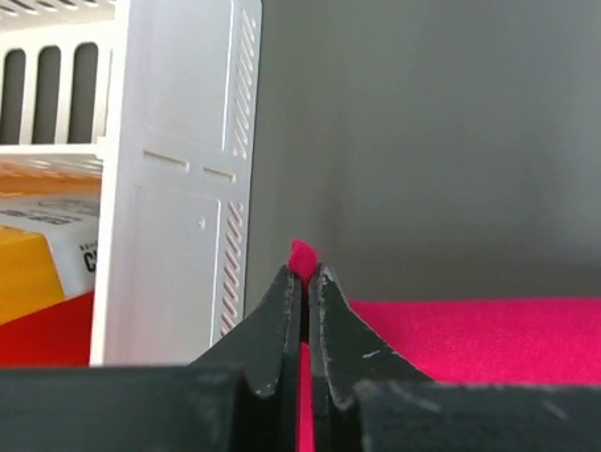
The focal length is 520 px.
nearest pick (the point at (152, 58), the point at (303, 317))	The point at (303, 317).
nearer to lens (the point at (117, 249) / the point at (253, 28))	The point at (117, 249).
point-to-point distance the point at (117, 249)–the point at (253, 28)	12.0 cm.
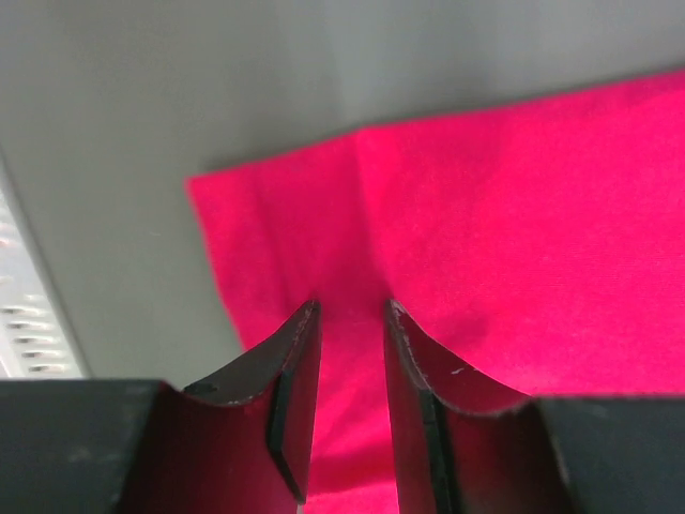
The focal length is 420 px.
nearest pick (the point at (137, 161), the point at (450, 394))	The point at (450, 394).
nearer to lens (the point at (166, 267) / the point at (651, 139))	The point at (651, 139).
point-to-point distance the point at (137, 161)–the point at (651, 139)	16.4 cm.
